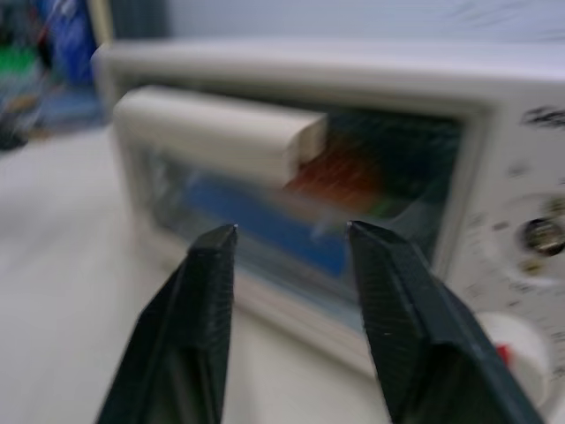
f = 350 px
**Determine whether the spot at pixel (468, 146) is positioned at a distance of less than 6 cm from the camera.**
no

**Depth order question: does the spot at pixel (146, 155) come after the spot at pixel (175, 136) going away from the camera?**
yes

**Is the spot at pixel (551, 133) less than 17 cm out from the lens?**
yes

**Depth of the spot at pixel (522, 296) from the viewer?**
14.7 cm

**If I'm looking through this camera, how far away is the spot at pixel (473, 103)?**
13.0 cm

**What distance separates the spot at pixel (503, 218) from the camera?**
14.0 cm

